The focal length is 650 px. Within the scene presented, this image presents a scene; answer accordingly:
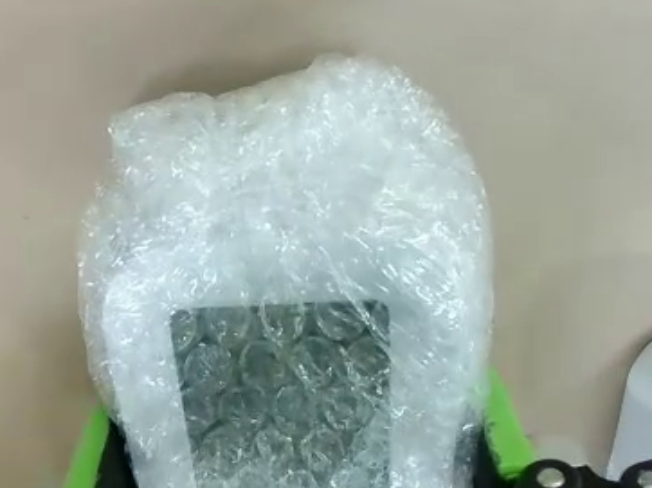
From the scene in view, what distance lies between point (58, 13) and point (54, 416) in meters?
0.12

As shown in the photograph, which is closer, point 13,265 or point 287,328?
point 287,328

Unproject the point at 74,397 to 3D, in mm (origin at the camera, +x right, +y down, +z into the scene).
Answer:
(-74, 47, 181)

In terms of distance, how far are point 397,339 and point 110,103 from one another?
0.304 ft

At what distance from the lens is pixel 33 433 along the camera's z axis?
0.611 ft

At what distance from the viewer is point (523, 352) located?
177 mm

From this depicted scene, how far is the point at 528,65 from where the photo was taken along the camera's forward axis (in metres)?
0.15

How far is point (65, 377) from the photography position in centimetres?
17.9

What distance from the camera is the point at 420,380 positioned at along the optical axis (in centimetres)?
11.7

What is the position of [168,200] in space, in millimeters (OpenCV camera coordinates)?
(-26, -7, 106)

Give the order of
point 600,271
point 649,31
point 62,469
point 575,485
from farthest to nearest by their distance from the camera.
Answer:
point 62,469 → point 600,271 → point 649,31 → point 575,485

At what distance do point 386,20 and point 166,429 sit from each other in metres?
0.10

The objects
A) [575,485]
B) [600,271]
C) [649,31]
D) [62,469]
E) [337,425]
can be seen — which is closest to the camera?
[575,485]

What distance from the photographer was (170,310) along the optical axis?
110 millimetres

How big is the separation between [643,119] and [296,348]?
0.362 ft

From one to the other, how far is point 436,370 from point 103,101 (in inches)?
4.02

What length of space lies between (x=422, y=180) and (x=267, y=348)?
0.129 ft

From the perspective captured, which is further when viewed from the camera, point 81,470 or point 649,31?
point 649,31

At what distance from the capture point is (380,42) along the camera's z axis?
0.15 metres

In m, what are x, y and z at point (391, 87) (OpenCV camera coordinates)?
(0.012, -0.028, 0.116)

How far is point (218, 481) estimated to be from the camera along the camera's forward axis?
12.2 cm

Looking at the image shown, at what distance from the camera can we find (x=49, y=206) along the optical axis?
0.531 ft

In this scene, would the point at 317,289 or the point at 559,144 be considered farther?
the point at 559,144
